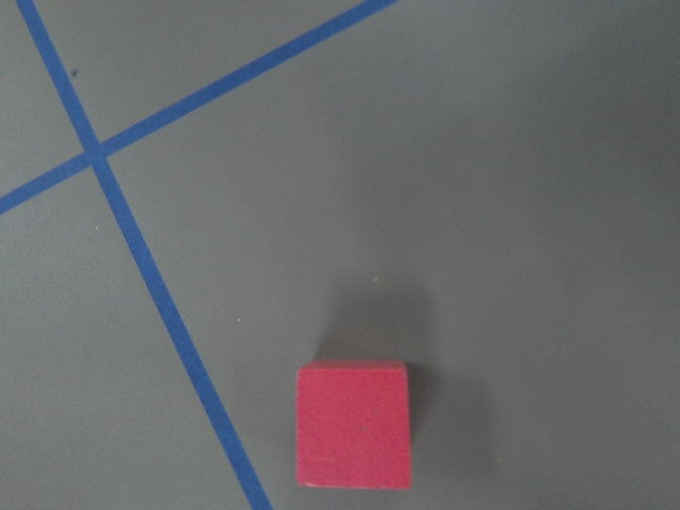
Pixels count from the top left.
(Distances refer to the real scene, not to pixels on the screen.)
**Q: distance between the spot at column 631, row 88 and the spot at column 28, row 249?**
~0.365 m

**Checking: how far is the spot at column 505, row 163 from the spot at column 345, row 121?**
Around 0.094 m.

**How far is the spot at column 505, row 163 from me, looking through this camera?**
Roughly 0.279 m from the viewpoint.

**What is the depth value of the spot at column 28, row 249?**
I'd say 0.296 m.

